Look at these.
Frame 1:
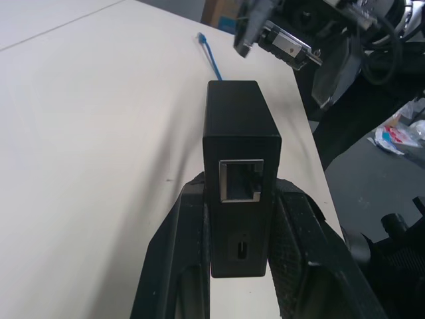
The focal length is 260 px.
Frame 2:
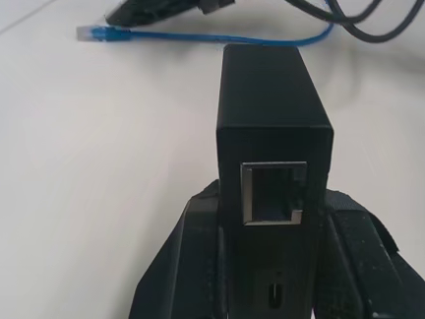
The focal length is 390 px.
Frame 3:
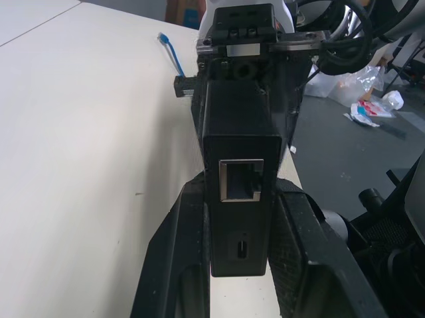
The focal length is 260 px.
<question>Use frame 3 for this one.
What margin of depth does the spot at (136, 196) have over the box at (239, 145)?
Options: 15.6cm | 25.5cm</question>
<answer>15.6cm</answer>
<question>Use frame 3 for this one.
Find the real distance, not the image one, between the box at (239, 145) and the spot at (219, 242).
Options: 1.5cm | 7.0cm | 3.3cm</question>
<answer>3.3cm</answer>
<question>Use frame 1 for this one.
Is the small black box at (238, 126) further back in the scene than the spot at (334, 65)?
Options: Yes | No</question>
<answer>No</answer>
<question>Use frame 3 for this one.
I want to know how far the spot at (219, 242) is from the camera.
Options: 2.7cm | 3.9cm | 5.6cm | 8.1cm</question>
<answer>8.1cm</answer>
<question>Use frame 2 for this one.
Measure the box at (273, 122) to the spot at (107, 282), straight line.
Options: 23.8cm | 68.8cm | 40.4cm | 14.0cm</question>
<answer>14.0cm</answer>
